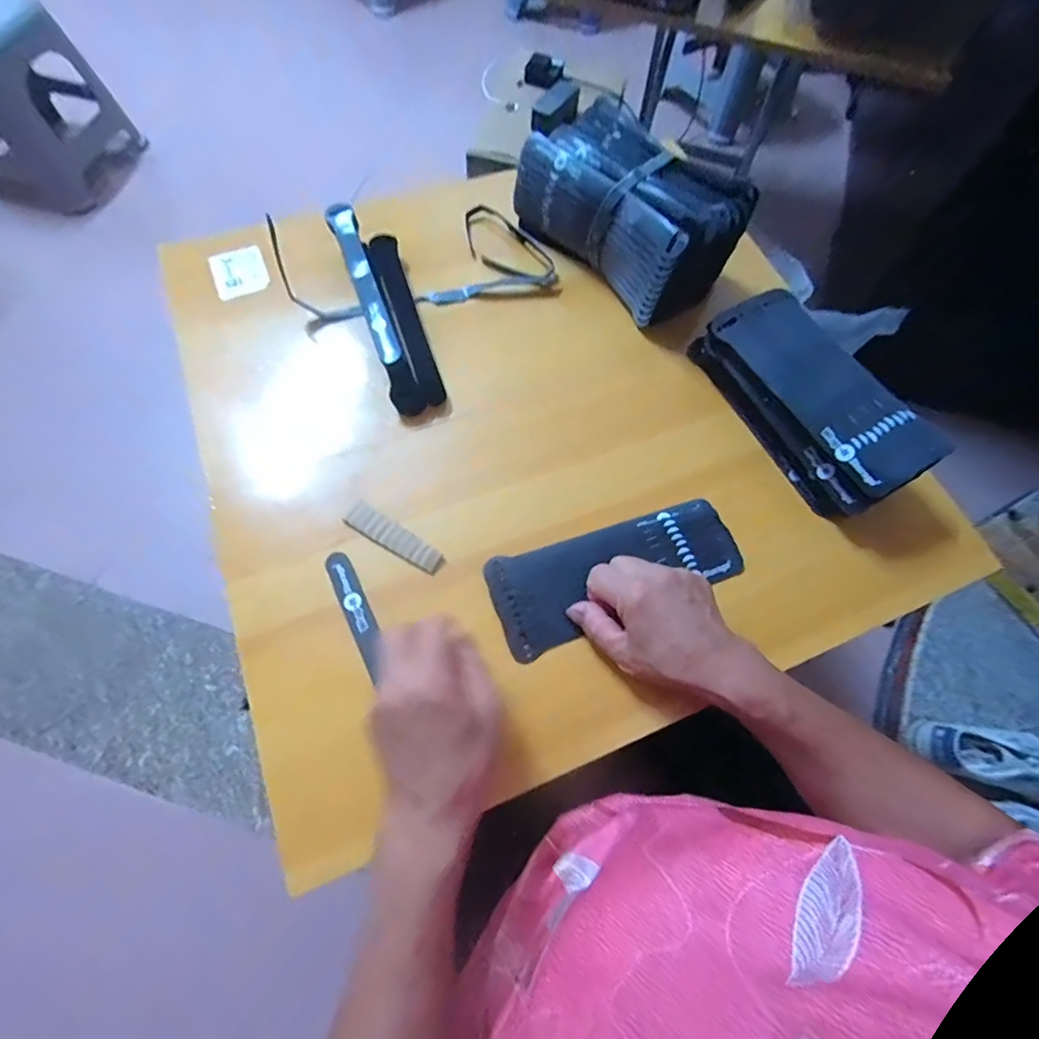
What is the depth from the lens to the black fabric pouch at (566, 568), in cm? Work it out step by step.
Edges: (498, 619), (724, 524)
True size across the view ≈ 19.4 cm
Size in pixels = √((724 − 498)² + (619 − 524)²) = 245 px
Focal length ≈ 520 px
Distance = focal length × true size ÷ size in pixels = 520 × 19.4 ÷ 245 = 41.2 cm
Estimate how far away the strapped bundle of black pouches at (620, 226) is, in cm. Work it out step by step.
Edges: (522, 146), (723, 268)
True size across the view ≈ 23.0 cm
Size in pixels = √((723 − 522)² + (268 − 146)²) = 235 px
Distance = focal length × true size ÷ size in pixels = 520 × 23.0 ÷ 235 = 50.9 cm
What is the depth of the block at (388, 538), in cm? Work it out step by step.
Edges: (349, 509), (441, 567)
True size across the view ≈ 8.7 cm
Size in pixels = √((441 − 349)² + (567 − 509)²) = 109 px
Distance = focal length × true size ÷ size in pixels = 520 × 8.7 ÷ 109 = 41.5 cm
